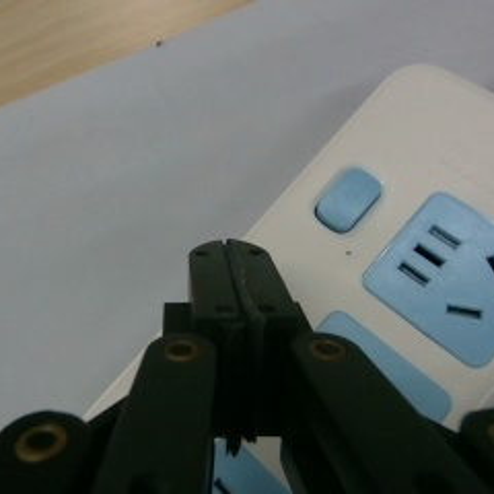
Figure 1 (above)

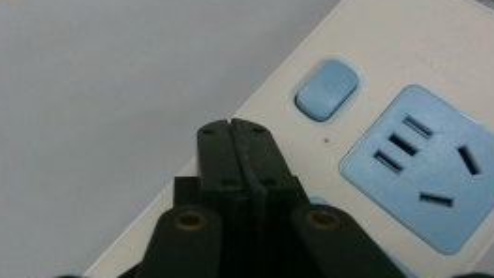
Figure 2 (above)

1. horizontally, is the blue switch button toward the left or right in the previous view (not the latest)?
right
